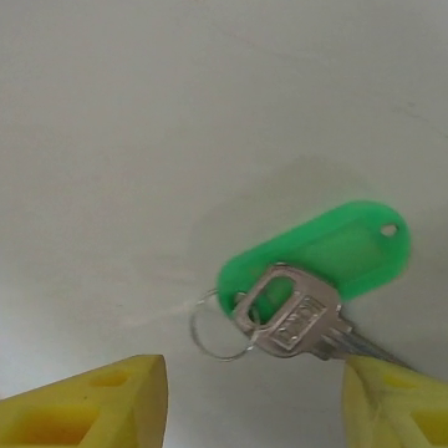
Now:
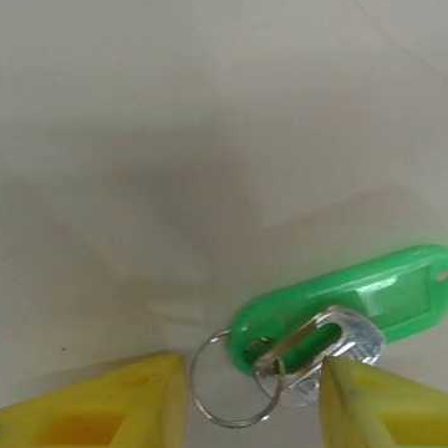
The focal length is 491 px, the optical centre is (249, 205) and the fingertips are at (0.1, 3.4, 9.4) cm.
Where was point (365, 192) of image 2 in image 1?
[286, 165]
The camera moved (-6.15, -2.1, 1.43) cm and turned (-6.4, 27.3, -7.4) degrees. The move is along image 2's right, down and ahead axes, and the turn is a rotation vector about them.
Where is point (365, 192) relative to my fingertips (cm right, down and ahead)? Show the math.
In image 1: (286, 165)
Lens distortion: small
Corrected for the turn = (286, 165) rotated by (6.4, -27.3, 7.4) degrees = (49, 92)
Disparity in x = 49 - 365 = -316 px
Pixels from centre = 49 - 249 = -200 px
Depth = (focal length * move right - pixels from centre * move ahead) / disparity = (491 * (-6.15) - (-200) * 1.43) / (-316) = (-3019.65 - (-286)) / (-316) = -2733.65 / (-316) = 8.7 cm
Right of the camera = (x - centre x) * depth / focal length = (365 - 249) * 8.7 / 491 = 2.1 cm
Down from the camera = (y - centre y) * depth / focal length = (192 - 205) * 8.7 / 491 = -0.2 cm
Offset = (right, down, depth) - fingertips = (2.1, -0.2, 8.7) - (0.1, 3.4, 9.4) = (2.0, -3.6, -0.7) cm
If I closed now, would that point be between the fingertips? no
